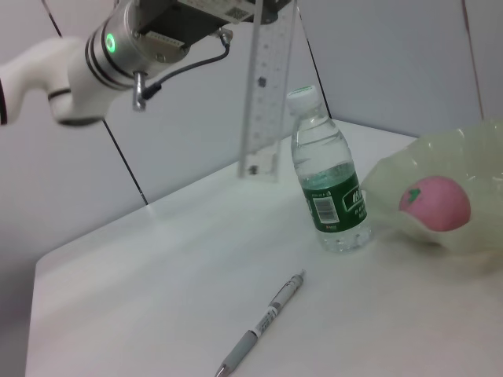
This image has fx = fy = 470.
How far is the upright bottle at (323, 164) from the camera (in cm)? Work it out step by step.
Actual size ≈ 17.9 cm
Edge pixels: (298, 88), (352, 249)
Size in the image = √((352 - 298)² + (249 - 88)²) = 170 px
Distance from the camera = focal length × actual size / size in the image = 470 × 17.9 / 170 = 49.5 cm
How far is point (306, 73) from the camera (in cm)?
92.3
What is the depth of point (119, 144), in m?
0.834
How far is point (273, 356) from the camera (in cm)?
41.3
